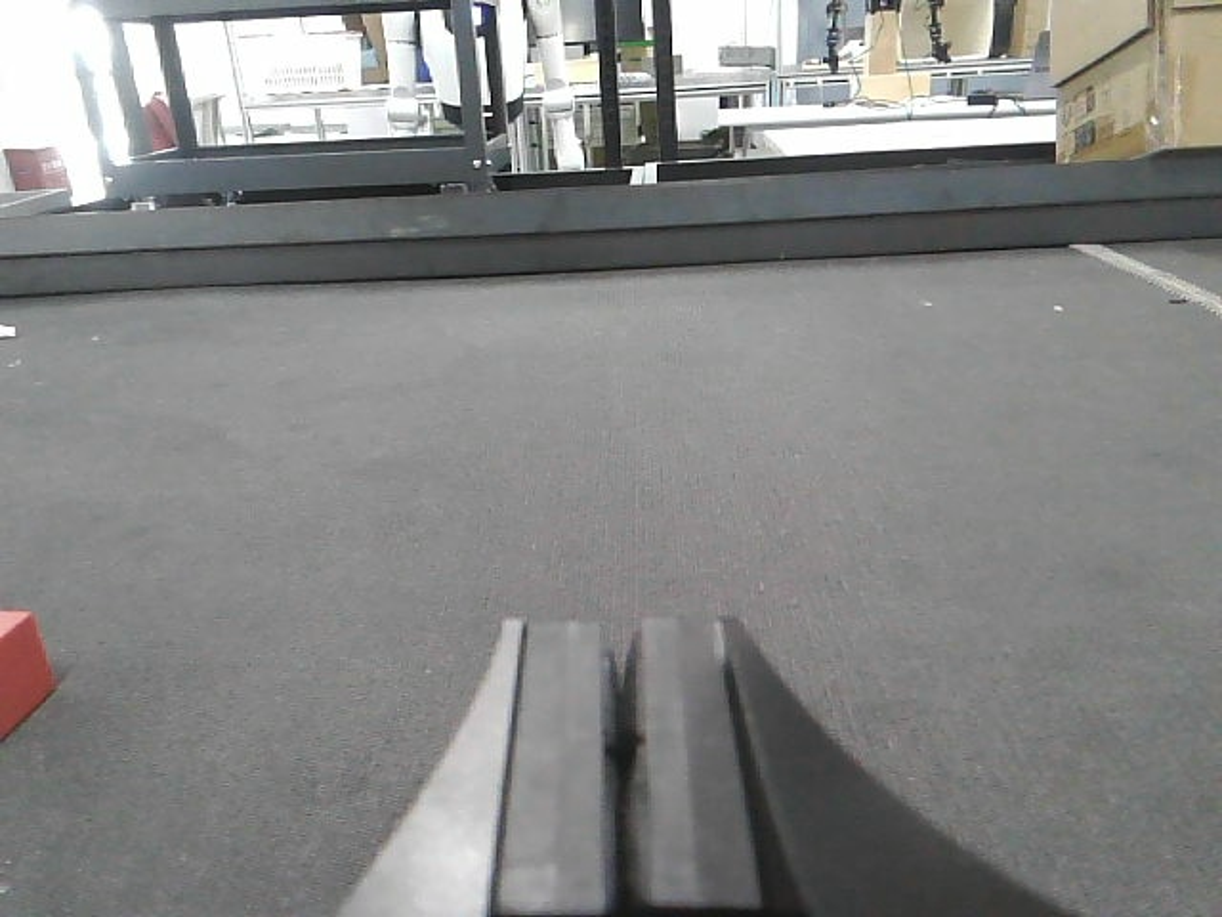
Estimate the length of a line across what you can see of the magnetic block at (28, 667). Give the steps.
Actual span: about 3.8 cm
Endpoints: (28, 612), (28, 717)
Span in the image = 717 - 612 = 105 px
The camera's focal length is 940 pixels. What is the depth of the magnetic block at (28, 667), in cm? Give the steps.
Distance from the camera = focal length * actual span / span in the image = 940 * 3.8 / 105 = 34.0 cm
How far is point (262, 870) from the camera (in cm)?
27.4
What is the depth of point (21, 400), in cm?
66.9
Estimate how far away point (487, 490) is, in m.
0.50
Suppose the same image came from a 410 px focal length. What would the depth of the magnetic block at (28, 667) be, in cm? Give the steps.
Distance from the camera = focal length * actual span / span in the image = 410 * 3.8 / 105 = 14.8 cm
